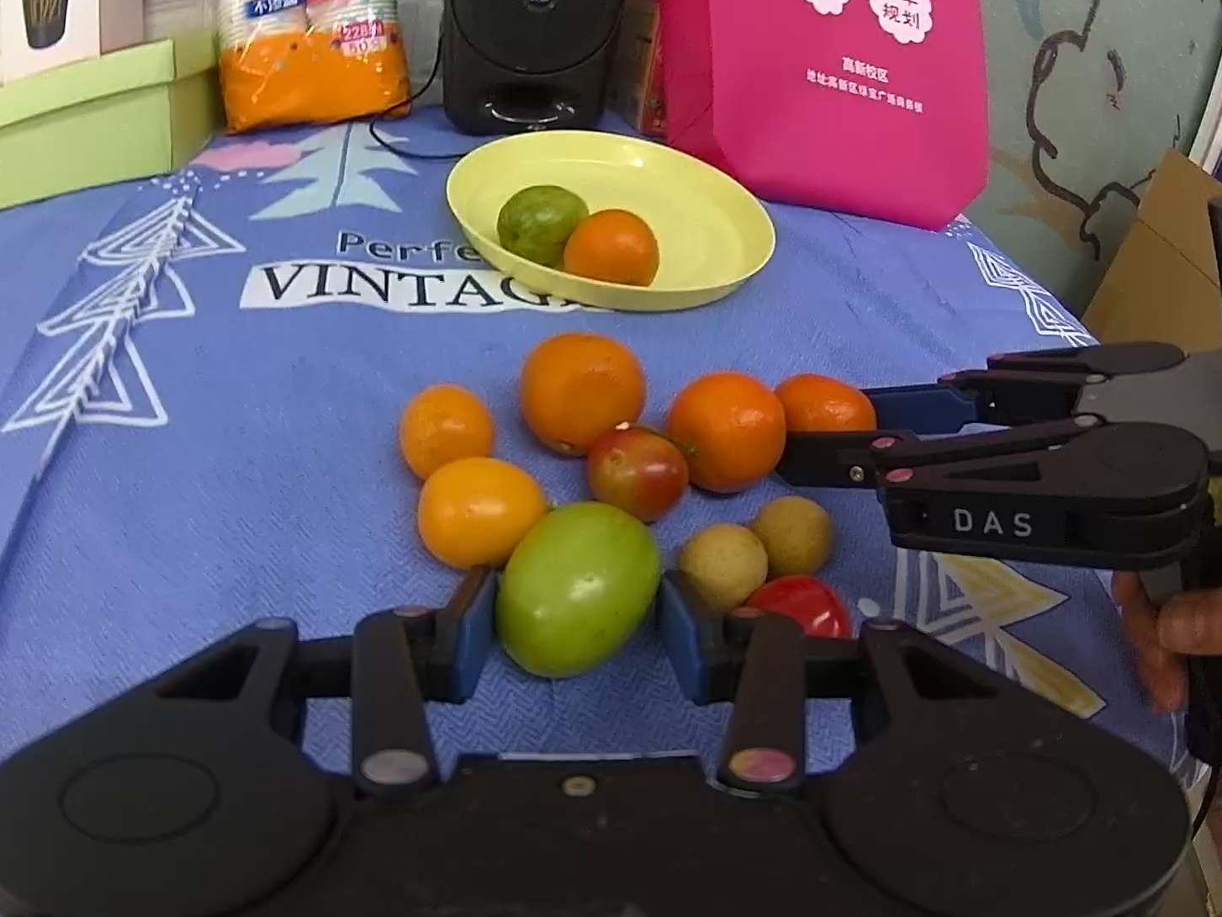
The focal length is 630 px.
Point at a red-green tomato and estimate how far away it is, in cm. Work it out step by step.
Position in the image: (637, 472)
Endpoints: (590, 450), (684, 492)
Apparent size = sqrt((684 - 590)**2 + (492 - 450)**2) = 103 px
Physical size ~ 3.1 cm
Distance = focal length * physical size / apparent size = 630 * 3.1 / 103 = 19.0 cm
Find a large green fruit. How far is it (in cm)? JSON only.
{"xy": [579, 588], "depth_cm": 13.3}
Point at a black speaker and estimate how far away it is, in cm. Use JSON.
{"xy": [536, 3], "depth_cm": 36.1}
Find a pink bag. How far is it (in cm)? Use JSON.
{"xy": [822, 29], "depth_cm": 36.8}
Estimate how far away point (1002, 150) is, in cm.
66.8
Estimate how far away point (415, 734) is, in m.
0.065
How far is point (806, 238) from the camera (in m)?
0.380
